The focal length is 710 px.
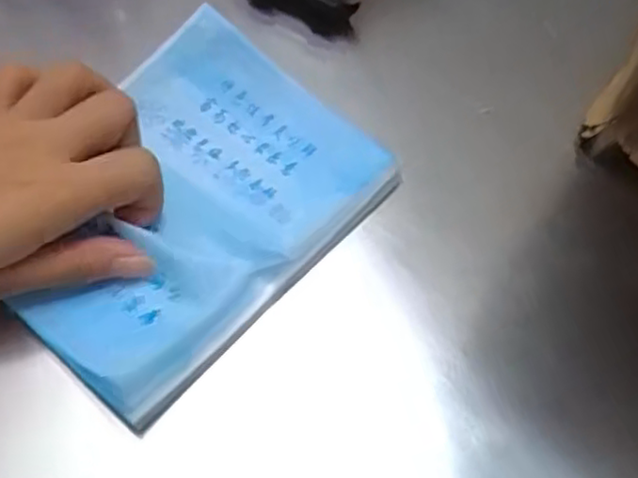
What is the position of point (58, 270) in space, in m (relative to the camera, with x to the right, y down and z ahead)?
(-0.100, 0.012, 0.270)

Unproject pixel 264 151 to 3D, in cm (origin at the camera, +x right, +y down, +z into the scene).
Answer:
(-2.5, -4.0, 32.6)

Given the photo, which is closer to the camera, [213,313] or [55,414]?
[213,313]

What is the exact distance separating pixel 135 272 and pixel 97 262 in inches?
0.63

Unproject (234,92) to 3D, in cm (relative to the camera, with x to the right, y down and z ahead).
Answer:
(-4.0, -7.0, 33.5)

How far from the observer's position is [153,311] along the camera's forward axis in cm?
28.1

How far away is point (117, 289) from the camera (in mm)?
282

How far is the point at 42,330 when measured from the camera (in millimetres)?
272

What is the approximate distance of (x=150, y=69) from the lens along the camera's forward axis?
1.079 ft

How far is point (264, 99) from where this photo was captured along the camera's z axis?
0.336 metres

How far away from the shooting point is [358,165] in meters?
0.315

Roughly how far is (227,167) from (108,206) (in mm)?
65

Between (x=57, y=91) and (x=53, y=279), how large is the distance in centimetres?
7.9

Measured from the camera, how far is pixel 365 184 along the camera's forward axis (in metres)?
0.312

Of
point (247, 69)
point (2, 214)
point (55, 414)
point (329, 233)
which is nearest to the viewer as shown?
point (2, 214)

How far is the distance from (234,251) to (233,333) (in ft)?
0.109

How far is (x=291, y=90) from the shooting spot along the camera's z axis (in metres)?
0.336

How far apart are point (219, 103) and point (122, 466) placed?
268mm

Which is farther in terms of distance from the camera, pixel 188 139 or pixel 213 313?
pixel 188 139

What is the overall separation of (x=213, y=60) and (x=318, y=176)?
0.077 metres

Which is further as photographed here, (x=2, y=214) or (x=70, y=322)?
(x=70, y=322)

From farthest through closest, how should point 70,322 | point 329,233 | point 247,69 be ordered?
point 247,69, point 329,233, point 70,322

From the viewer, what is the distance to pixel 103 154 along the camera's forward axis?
0.274 meters
